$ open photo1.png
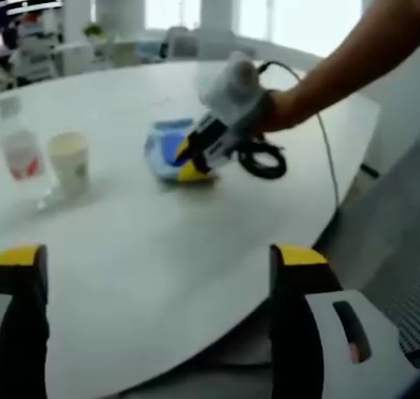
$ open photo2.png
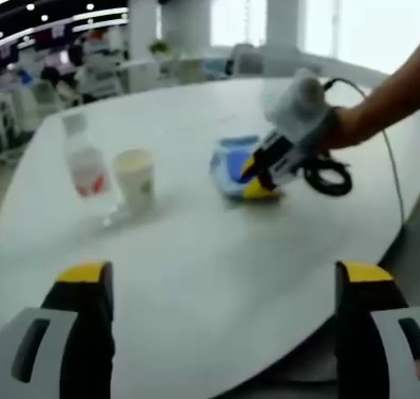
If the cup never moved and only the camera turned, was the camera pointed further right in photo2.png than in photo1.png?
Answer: no
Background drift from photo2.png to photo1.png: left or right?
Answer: left
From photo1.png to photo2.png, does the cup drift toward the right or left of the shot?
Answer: right
